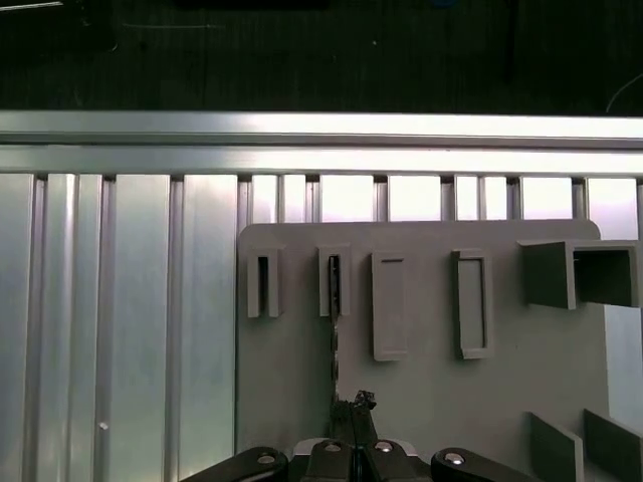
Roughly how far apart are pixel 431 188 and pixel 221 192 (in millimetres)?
122

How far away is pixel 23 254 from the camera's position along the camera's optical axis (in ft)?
0.740

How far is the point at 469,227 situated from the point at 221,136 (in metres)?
0.152

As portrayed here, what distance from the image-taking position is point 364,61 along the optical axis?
3.453 ft

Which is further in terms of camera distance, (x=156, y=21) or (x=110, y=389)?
(x=156, y=21)

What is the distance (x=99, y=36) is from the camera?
1.030m

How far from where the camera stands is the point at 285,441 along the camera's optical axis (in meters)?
0.220

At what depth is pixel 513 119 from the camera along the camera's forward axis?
23.6 centimetres

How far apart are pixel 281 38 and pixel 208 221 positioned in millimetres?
977

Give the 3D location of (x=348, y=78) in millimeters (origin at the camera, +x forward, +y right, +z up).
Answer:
(1047, 74, 443)

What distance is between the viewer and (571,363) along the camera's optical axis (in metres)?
0.224

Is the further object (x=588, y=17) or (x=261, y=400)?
(x=588, y=17)

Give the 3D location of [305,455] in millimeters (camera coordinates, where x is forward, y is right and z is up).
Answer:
(116, -4, -62)

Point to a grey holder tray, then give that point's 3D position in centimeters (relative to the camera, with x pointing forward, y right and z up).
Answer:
[423, 401], at (22.2, 5.8, -8.7)

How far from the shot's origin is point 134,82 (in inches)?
40.50

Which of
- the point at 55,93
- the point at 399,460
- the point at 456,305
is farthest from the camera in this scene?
the point at 55,93

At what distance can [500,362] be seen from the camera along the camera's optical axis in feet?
0.732

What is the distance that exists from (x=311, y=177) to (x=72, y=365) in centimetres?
17.4
